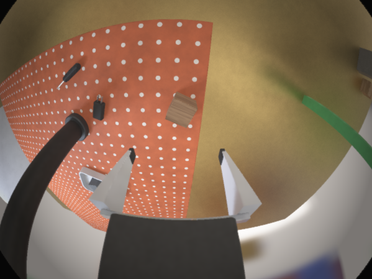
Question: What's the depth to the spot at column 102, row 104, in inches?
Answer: 10.9 in

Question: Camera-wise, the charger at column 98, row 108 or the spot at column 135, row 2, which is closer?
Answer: the charger at column 98, row 108

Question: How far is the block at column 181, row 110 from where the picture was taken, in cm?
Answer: 25.6 cm

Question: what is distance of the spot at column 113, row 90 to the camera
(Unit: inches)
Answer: 10.8 in

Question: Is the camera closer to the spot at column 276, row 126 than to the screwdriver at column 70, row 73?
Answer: no

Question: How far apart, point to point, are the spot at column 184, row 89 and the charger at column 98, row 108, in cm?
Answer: 21.2 cm

